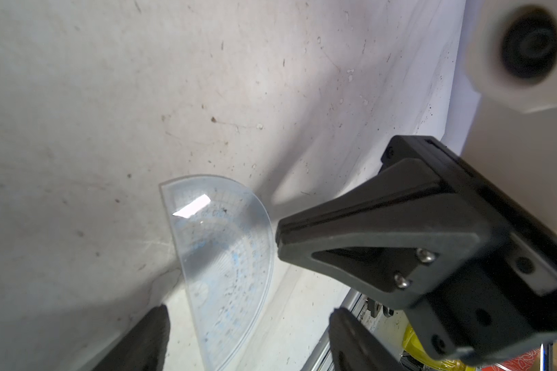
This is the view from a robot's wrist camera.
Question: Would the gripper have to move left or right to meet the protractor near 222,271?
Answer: left

